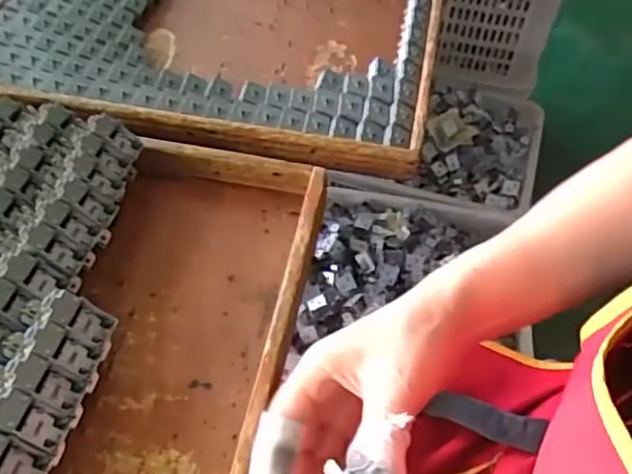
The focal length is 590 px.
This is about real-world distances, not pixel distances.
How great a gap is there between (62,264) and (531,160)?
101.0 cm

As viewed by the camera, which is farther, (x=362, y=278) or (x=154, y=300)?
(x=362, y=278)

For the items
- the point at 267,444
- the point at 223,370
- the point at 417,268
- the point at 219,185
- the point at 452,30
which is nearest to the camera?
the point at 267,444

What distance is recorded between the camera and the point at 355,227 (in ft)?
3.545

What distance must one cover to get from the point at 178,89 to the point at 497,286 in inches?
14.34

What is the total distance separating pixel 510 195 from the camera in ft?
3.858

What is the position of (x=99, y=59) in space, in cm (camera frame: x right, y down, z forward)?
(-22.3, -18.3, 59.3)

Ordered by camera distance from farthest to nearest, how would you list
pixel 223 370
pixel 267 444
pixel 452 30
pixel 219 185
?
pixel 452 30
pixel 219 185
pixel 223 370
pixel 267 444

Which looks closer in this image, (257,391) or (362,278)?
(257,391)

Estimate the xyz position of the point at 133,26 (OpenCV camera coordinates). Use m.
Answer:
(-0.198, -0.228, 0.625)

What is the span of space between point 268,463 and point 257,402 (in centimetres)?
6.6

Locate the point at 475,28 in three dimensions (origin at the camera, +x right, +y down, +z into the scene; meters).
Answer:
(0.360, -0.472, 1.326)

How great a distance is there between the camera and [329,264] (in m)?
1.026

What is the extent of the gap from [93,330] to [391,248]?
28.46 inches

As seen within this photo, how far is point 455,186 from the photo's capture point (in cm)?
119.5

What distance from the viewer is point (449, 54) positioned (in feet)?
4.419

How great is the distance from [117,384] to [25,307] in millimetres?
81

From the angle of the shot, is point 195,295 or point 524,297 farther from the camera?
point 195,295

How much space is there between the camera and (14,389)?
34.3 cm

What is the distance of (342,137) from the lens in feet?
1.718

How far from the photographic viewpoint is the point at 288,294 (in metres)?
0.425

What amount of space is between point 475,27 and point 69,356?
3.978 feet

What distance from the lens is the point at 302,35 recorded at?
658mm
